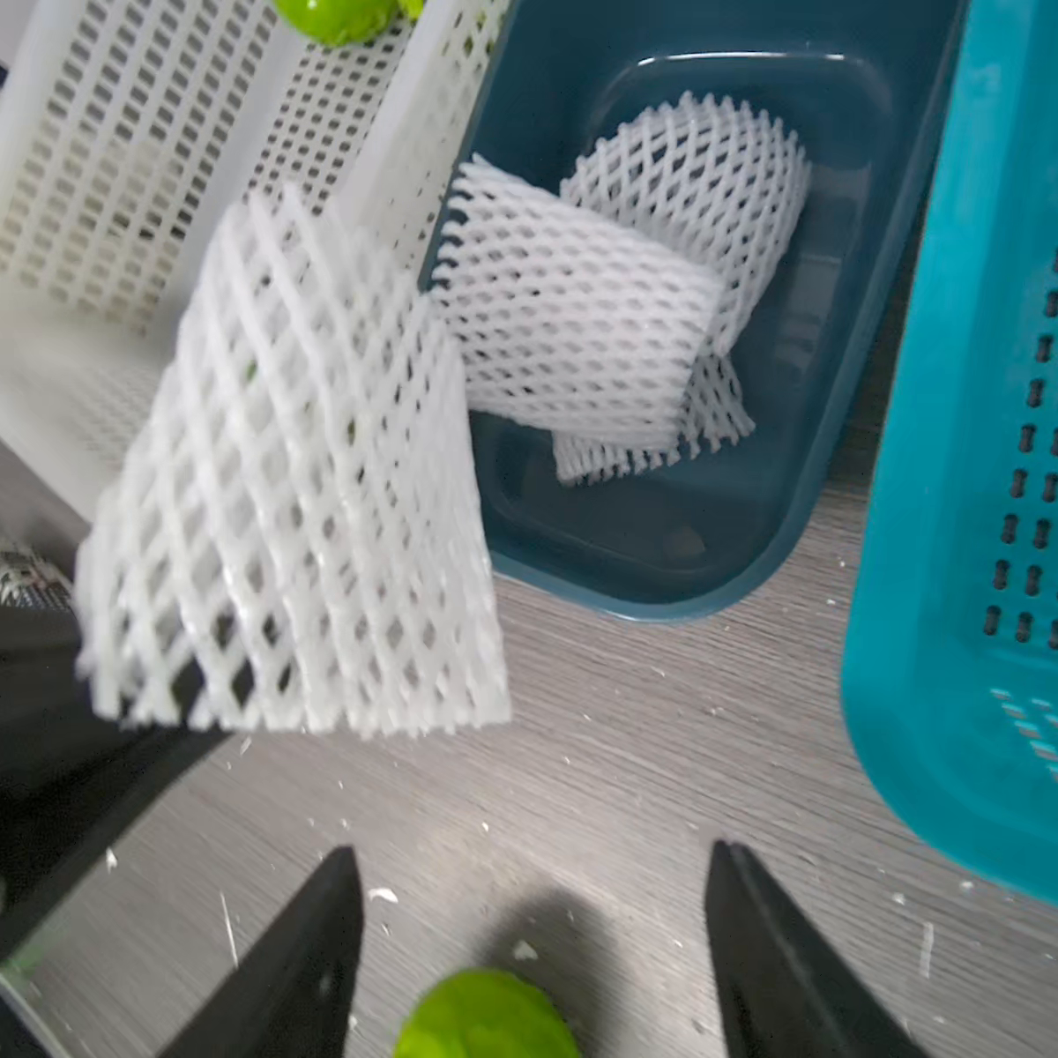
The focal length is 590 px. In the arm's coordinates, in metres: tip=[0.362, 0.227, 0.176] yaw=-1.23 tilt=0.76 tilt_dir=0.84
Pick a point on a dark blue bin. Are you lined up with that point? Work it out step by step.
Dark blue bin: at (651, 519)
Where the gripper would land if it went straight down: (717, 742)
Error right in the image ~ -0.023 m
Error up in the image ~ 0.086 m
Image right, in the arm's axes = (cos(yaw), sin(yaw)) = (cos(-1.23), sin(-1.23)) = (0.334, -0.942)
Image up, in the arm's axes = (-sin(yaw), cos(yaw)) = (0.942, 0.334)
Move = error right * image right + error up * image up = -0.023 * (0.334, -0.942) + 0.086 * (0.942, 0.334) = (0.073, 0.050) m
New position = tip + move = (0.362, 0.227) + (0.073, 0.050) = (0.435, 0.277) m
Length of the move = sqrt(0.073**2 + 0.050**2) = 0.088 m
Lined up (within 0.02 m)? 0.088 >= 0.02, so no
